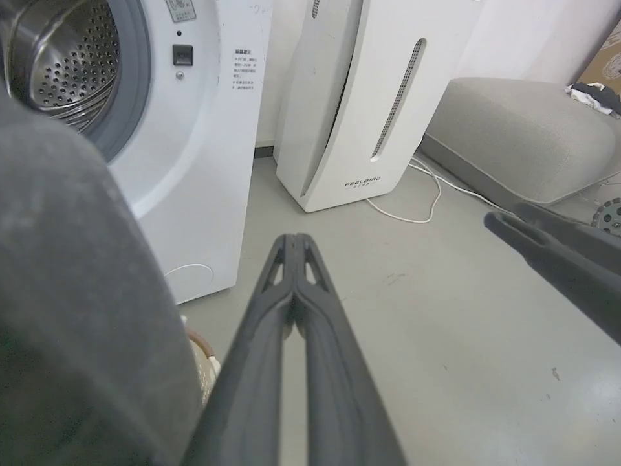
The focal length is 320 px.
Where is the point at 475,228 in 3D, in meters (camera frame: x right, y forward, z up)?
(0.574, 1.108, 0.014)

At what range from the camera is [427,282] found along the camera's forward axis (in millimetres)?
859

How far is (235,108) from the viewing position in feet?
1.293

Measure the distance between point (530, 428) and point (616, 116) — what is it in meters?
1.530

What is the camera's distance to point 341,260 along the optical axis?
0.841m

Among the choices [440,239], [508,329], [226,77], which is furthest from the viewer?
[440,239]

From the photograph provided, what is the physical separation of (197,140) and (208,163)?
3.4cm

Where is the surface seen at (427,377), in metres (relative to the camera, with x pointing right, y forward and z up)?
(0.240, 0.656, -0.298)

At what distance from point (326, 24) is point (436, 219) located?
0.699 m

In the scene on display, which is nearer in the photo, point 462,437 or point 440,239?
point 462,437

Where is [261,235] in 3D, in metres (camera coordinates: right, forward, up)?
(-0.133, 0.838, -0.009)

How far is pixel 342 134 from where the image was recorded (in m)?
0.762

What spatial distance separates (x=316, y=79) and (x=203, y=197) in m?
0.500

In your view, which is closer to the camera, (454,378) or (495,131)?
(454,378)

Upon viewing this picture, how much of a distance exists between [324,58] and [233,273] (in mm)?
546

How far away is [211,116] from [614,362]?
111.5 cm

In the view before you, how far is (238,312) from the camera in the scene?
2.143 feet

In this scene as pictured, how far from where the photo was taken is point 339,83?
730mm

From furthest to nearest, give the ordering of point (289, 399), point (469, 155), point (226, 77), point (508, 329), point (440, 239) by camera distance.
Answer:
point (469, 155) > point (440, 239) > point (508, 329) > point (289, 399) > point (226, 77)

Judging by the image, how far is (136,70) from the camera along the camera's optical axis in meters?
0.321

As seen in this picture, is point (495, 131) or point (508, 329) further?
point (495, 131)

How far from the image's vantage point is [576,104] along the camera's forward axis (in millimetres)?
1415

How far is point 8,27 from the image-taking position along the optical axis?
1.593 feet
